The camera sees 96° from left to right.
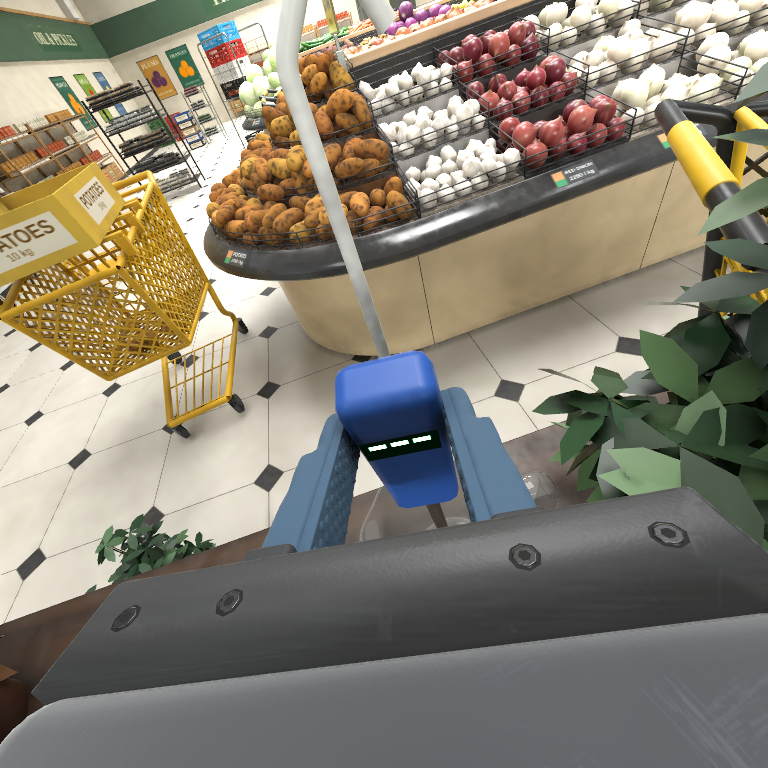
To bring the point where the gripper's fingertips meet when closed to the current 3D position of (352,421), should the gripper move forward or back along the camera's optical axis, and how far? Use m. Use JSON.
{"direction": "back", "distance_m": 0.028}

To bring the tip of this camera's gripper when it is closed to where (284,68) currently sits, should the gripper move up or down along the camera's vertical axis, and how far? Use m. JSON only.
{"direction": "up", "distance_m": 0.158}

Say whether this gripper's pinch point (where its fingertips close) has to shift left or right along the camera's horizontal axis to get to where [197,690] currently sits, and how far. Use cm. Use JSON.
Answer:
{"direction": "left", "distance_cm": 3.3}

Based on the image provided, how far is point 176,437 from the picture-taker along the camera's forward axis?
194.9 centimetres

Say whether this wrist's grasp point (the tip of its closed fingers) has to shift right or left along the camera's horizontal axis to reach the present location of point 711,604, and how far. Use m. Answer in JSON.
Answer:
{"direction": "right", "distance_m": 0.033}

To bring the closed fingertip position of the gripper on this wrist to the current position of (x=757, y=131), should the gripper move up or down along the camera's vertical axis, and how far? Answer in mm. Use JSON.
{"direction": "up", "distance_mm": 159}

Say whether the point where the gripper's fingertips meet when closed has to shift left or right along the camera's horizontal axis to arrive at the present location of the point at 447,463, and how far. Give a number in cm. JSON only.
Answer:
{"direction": "right", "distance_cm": 2.4}

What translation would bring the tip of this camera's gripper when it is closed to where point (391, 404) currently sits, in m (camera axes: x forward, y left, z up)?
(-0.032, 0.004, 0.009)

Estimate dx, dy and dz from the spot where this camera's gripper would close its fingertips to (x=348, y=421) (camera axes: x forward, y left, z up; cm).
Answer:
(-2.7, 1.9, 0.2)

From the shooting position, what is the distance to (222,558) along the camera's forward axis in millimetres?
455

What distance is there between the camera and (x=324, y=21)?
1149.3 centimetres

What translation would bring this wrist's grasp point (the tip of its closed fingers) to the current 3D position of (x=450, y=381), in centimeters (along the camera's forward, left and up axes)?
(156.8, -32.8, 2.9)

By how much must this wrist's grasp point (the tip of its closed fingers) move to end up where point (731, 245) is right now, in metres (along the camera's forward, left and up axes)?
(0.088, -0.238, 0.113)

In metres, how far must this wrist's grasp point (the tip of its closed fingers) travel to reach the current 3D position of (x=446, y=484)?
0.056

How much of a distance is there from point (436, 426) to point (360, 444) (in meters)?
0.032

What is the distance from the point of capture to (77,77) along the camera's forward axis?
8919 mm

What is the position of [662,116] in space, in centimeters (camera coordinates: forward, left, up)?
(66.5, -54.2, 52.1)

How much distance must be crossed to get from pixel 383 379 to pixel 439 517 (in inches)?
6.89

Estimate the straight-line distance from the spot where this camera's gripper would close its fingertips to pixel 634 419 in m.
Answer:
0.171

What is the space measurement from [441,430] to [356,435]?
0.113 feet
